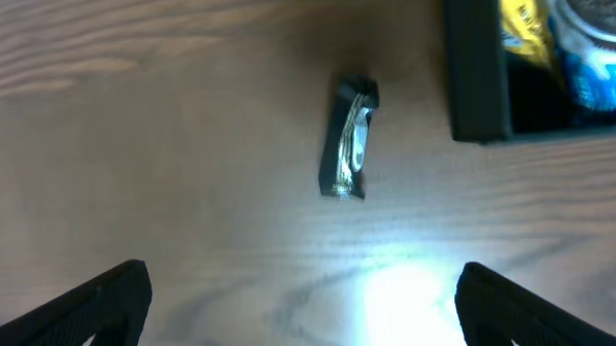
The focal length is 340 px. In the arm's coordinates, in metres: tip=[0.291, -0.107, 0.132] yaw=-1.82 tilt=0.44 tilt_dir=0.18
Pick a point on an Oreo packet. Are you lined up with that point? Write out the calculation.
Oreo packet: pixel (357, 99)
Going straight down, the gripper lands at: (337, 198)
Offset right in the image ≈ 0.013 m
Offset up in the image ≈ 0.066 m
Image right, in the arm's axes = (cos(yaw), sin(yaw)) = (cos(-1.82), sin(-1.82)) = (-0.247, -0.969)
Image up, in the arm's axes = (-sin(yaw), cos(yaw)) = (0.969, -0.247)
Move = offset right × image right + offset up × image up = 0.013 × (-0.247, -0.969) + 0.066 × (0.969, -0.247) = (0.061, -0.029) m
Target = tip + move = (0.291, -0.107) + (0.061, -0.029) = (0.352, -0.136) m
Length of the move = √(0.061² + (-0.029)²) = 0.068 m
Lined up (within 0.02 m)? 0.068 ≥ 0.02, so no
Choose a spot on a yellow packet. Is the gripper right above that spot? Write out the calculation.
Yellow packet: pixel (527, 38)
Going straight down, the gripper lands at: (337, 198)
Offset right in the image ≈ 0.095 m
Offset up in the image ≈ 0.092 m
Image right, in the arm's axes = (cos(yaw), sin(yaw)) = (cos(-1.82), sin(-1.82)) = (-0.247, -0.969)
Image up, in the arm's axes = (-sin(yaw), cos(yaw)) = (0.969, -0.247)
Move = offset right × image right + offset up × image up = 0.095 × (-0.247, -0.969) + 0.092 × (0.969, -0.247) = (0.066, -0.115) m
Target = tip + move = (0.291, -0.107) + (0.066, -0.115) = (0.357, -0.222) m
Length of the move = √(0.066² + (-0.115)²) = 0.133 m
Lined up (within 0.02 m)? 0.133 ≥ 0.02, so no
